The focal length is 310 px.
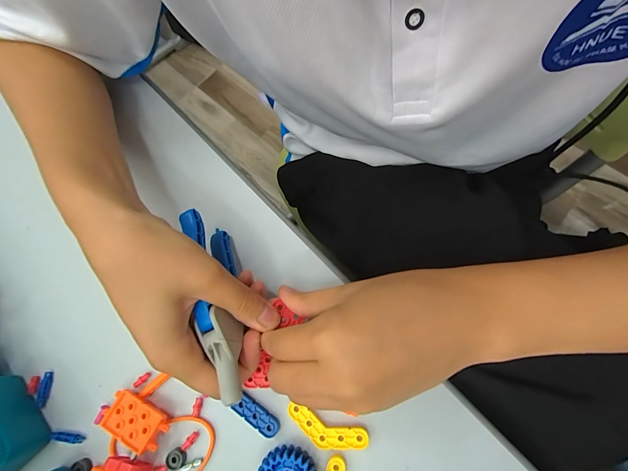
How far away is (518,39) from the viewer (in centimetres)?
16.5

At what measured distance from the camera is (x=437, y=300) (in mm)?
155

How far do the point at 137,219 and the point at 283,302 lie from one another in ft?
0.34

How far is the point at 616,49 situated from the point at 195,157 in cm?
31.6

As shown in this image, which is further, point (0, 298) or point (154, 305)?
point (0, 298)

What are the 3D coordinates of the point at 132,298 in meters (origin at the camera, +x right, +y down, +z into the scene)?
(-0.097, 0.034, 0.171)

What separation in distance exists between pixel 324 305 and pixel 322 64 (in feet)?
0.51

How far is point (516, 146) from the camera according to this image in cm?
25.7

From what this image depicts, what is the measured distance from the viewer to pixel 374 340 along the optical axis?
144 mm

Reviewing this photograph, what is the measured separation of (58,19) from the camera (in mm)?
219

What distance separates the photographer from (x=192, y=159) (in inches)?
11.75

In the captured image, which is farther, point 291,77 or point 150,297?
point 291,77

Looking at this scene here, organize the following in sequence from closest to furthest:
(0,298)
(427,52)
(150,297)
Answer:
(150,297) < (427,52) < (0,298)

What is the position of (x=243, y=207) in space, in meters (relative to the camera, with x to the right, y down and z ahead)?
(-0.061, -0.025, 0.276)

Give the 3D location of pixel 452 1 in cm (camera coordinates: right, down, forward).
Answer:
(7.7, -13.0, 16.7)

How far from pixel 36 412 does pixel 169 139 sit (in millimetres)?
243

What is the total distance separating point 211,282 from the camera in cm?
18.1

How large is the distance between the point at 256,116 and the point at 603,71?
39.35 inches

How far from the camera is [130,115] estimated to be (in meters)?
0.31

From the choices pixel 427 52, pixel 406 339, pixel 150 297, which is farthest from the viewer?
pixel 427 52

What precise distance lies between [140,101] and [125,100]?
15 mm

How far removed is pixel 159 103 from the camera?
1.042ft

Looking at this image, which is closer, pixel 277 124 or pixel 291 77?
pixel 291 77
